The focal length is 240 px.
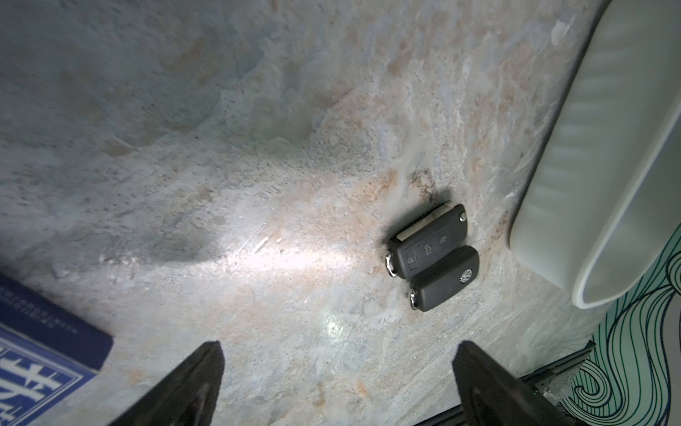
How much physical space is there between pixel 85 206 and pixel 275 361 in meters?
0.133

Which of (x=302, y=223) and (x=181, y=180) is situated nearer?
(x=181, y=180)

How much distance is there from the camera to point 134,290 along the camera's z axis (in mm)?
112

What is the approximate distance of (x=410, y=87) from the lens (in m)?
0.133

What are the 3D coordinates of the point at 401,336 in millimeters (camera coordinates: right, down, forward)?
(58, 101, 215)

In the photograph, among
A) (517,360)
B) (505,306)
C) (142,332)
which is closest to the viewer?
(142,332)

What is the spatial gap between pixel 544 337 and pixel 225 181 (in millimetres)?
508

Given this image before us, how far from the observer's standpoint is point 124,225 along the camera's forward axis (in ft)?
0.333

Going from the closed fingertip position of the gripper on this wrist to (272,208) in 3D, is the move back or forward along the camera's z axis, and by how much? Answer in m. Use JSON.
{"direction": "forward", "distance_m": 0.030}

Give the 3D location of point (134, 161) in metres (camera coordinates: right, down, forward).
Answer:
(-0.081, -0.020, 0.095)

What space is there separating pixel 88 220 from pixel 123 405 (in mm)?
102

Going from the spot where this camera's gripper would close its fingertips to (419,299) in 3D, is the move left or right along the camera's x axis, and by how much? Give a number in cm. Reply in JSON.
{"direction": "right", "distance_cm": 6.5}

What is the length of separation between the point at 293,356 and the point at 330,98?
158 millimetres

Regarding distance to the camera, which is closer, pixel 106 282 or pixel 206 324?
pixel 106 282

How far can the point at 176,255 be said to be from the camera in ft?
0.374

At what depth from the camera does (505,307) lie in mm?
283

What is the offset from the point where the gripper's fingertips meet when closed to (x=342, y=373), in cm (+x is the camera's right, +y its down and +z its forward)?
(0.5, 7.2, 10.3)

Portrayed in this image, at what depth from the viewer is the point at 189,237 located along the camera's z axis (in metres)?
0.114

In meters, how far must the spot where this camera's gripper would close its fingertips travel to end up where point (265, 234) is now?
0.065

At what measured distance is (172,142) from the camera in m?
0.098

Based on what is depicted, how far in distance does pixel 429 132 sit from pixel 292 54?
0.091m

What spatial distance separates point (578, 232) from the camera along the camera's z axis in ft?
0.573

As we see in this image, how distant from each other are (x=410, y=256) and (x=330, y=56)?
119mm

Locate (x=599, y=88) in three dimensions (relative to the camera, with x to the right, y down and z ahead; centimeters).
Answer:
(18.8, -8.6, 17.0)

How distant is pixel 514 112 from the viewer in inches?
6.87

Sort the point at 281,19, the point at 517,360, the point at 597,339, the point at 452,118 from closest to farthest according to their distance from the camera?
1. the point at 281,19
2. the point at 452,118
3. the point at 517,360
4. the point at 597,339

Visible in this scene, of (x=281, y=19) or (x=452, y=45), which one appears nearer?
(x=281, y=19)
